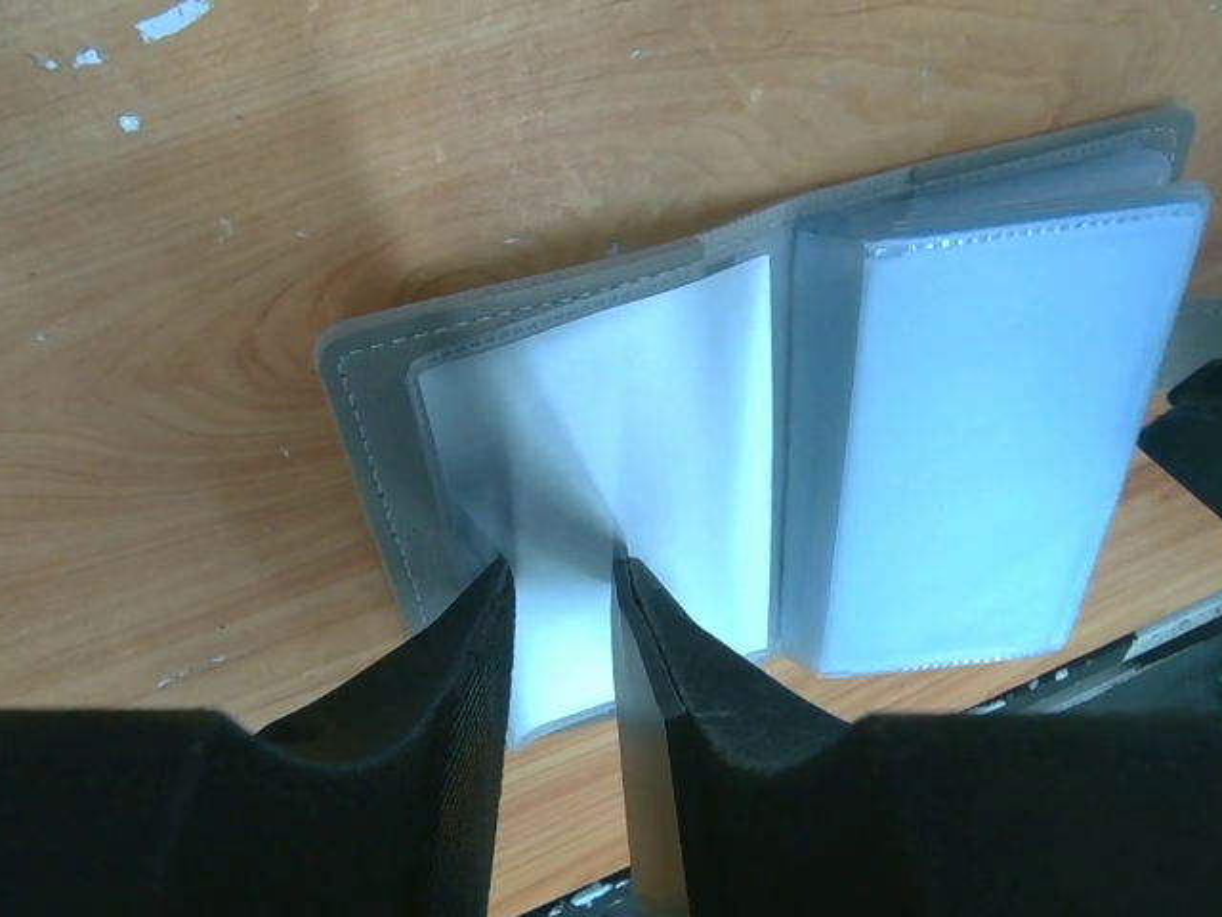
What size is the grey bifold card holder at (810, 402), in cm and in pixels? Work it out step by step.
Physical size ≈ 13.4 cm
Edges: (378, 546), (1158, 367)
Size in the image = √((1158 - 378)² + (546 - 367)²) = 800 px
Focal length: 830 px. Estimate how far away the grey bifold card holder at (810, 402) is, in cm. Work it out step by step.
Depth = focal length × physical size / size in the image = 830 × 13.4 / 800 = 13.9 cm
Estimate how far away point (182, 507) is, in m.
0.128
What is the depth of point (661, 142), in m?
0.122
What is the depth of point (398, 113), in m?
0.109
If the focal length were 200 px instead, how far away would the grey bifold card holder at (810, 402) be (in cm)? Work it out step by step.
Depth = focal length × physical size / size in the image = 200 × 13.4 / 800 = 3.4 cm
